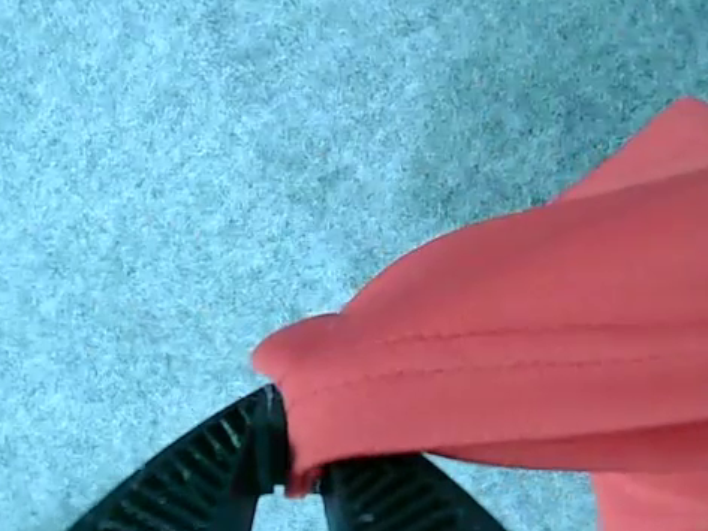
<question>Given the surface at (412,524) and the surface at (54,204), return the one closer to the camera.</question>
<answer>surface at (412,524)</answer>
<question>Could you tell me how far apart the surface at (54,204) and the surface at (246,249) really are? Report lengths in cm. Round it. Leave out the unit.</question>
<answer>10</answer>
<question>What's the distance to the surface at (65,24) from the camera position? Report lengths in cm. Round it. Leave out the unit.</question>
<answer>28</answer>
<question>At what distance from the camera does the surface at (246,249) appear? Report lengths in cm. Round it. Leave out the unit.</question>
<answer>26</answer>
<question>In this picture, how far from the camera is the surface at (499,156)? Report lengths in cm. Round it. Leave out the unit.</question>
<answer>23</answer>
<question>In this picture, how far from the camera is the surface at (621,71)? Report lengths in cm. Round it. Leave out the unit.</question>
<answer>22</answer>
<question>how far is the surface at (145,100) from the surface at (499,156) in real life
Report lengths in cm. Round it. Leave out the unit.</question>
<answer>14</answer>
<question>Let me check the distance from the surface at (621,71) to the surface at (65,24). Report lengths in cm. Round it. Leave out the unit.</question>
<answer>21</answer>
